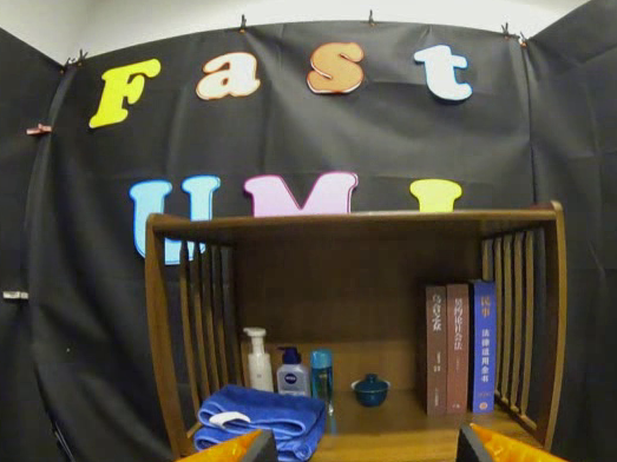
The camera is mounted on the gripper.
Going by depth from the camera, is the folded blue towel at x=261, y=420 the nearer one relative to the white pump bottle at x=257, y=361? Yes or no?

Yes

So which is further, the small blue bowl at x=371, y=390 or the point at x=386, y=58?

point at x=386, y=58

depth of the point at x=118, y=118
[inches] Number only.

50.2

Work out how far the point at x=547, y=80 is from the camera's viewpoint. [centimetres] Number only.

109.8

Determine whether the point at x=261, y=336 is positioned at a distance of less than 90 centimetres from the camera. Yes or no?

Yes

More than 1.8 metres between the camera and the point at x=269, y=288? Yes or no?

No

